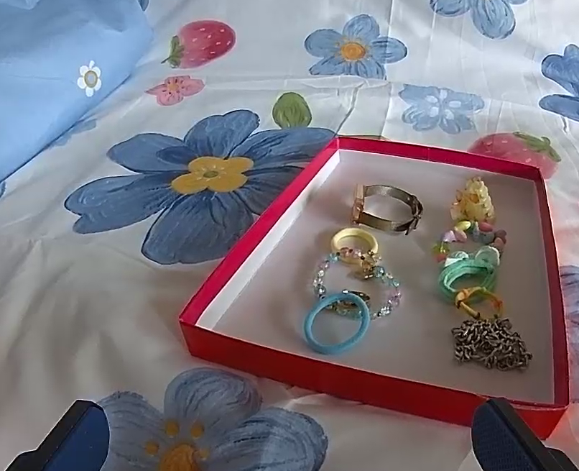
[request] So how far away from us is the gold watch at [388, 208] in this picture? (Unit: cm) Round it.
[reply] Close to 38 cm.
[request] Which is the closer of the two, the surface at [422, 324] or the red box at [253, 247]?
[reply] The surface at [422, 324] sits closer.
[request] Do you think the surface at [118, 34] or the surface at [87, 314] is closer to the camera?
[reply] The surface at [87, 314] is the nearer one.
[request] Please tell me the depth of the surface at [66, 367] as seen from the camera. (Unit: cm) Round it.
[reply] It's roughly 25 cm from the lens.
